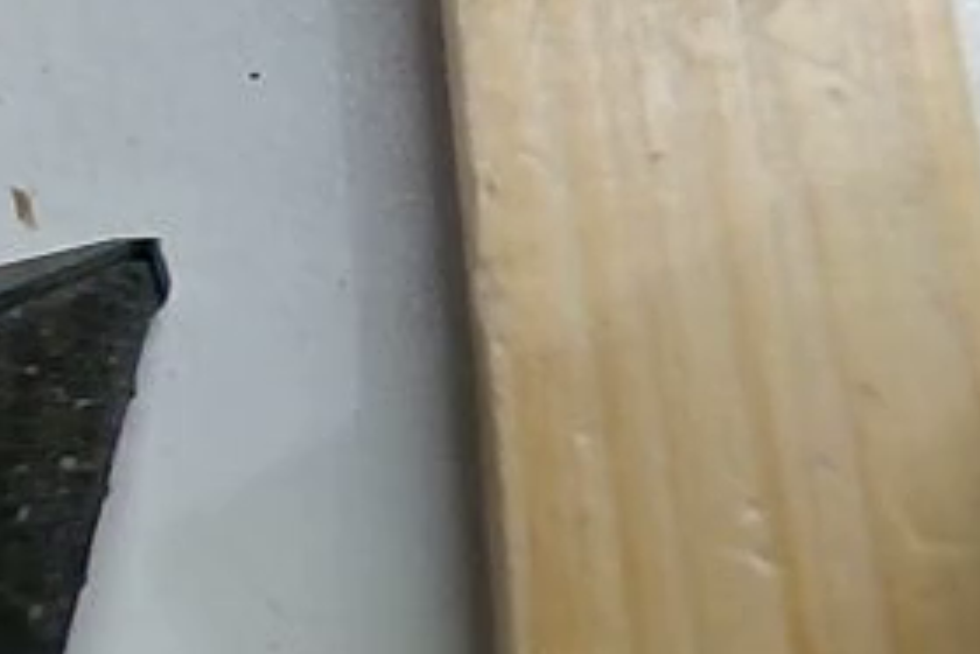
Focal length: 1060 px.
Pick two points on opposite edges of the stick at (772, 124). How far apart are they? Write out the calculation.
Real span ≈ 3.9 cm
Endpoints: (462, 155), (967, 106)
Span in pixels = √((967 − 462)² + (155 − 106)²) = 507 px
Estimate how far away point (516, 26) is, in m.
0.09
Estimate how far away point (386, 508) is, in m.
0.10
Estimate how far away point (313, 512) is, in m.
0.10
